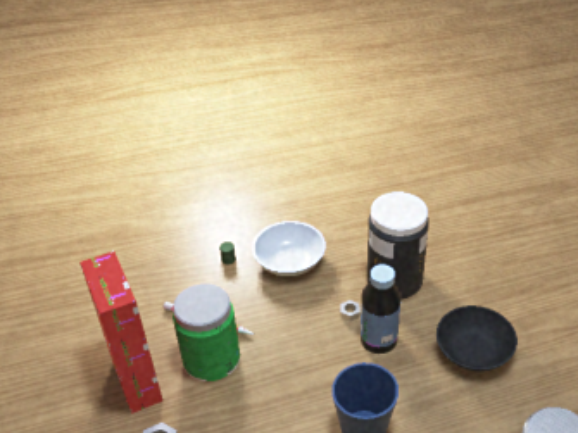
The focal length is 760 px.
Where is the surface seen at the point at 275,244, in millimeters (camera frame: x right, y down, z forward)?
(-20, 42, 1172)

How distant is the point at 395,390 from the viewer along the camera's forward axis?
875mm

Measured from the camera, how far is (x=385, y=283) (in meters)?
0.939

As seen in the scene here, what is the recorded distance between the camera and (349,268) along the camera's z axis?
44.81 inches

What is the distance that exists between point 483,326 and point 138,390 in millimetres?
459

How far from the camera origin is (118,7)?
1.777m

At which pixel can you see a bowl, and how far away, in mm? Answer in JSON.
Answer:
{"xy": [289, 247], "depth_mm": 1172}

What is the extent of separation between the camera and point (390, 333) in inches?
39.07

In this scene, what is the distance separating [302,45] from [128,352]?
923mm

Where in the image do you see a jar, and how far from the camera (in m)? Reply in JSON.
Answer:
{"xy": [399, 238], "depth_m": 1.002}

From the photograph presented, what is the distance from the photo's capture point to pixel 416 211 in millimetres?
1015

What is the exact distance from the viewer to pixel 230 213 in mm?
1243

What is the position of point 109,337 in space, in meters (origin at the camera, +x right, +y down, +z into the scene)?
(-0.196, 0.134, 0.873)

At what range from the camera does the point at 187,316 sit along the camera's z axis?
933mm

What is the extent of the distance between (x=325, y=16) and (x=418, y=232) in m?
0.868
